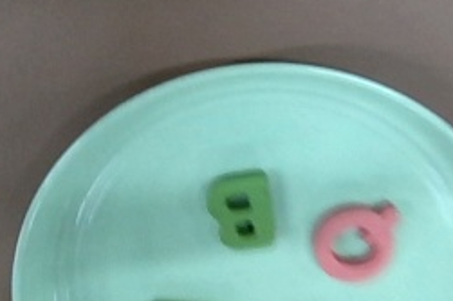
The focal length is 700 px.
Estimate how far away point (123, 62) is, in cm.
26.5
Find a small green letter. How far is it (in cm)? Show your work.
Position in the image: (237, 199)
Edges: (211, 216), (271, 206)
Size in the image = √((271 − 211)² + (216 − 206)²) = 61 px
Actual size ≈ 2.4 cm
Depth = focal length × actual size / size in the image = 700 × 2.4 / 61 = 27.5 cm
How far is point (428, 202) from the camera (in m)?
0.28
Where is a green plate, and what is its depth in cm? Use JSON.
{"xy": [121, 231], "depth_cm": 28.2}
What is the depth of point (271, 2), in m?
0.26
